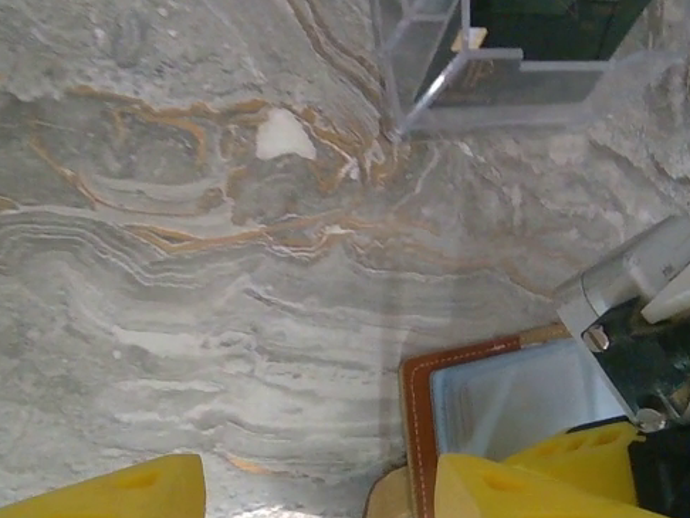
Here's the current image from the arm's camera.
- What distance separates the surface at (x=183, y=118) from the camera? Measure in cm. Round it. Format: JSON
- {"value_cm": 18}
- Find the real distance, not the image one, between the surface at (x=277, y=232) and the surface at (x=685, y=122). Measure in cm. Round it. Format: JSON
- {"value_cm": 22}
- Now determine: the surface at (x=277, y=232) or the surface at (x=29, y=476), which is farther from the camera? Format: JSON
- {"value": "surface at (x=277, y=232)"}
- How far away does the surface at (x=332, y=95) sit from the point where this was shot? Measure in cm. Round it. Format: JSON
- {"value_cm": 20}
- Which sits in front relative to the camera, the surface at (x=685, y=122) or the surface at (x=280, y=469)? Format: JSON
- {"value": "surface at (x=280, y=469)"}
- 9cm: is the surface at (x=531, y=83) farther than that from the camera? Format: JSON
- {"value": true}
- Kindly provide the distance between the surface at (x=183, y=118) and the surface at (x=29, y=476). Measure in cm. Round it. Format: JSON
- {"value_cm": 12}
- distance from the surface at (x=332, y=95) to the surface at (x=531, y=83)? Measure in cm. Round it. Format: JSON
- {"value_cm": 7}
